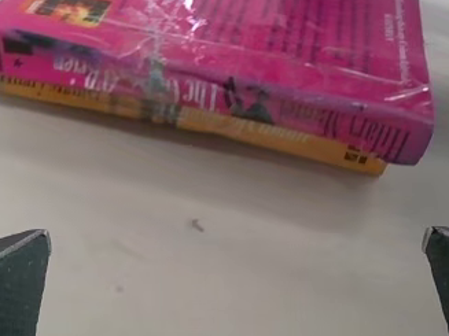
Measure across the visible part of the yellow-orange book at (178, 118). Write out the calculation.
Physical size ≈ 21.4 cm
Edges: (1, 79), (386, 164)
Size in pixels = √((386 - 1)² + (164 - 79)²) = 394 px
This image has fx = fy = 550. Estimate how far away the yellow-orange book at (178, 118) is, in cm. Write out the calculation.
Distance from the camera = focal length · physical size / size in pixels = 550 · 21.4 / 394 = 29.9 cm
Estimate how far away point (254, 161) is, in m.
0.295
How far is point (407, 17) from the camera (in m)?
0.328
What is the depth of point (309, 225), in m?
0.262
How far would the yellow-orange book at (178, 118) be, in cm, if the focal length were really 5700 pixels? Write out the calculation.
Distance from the camera = focal length · physical size / size in pixels = 5700 · 21.4 / 394 = 309.6 cm
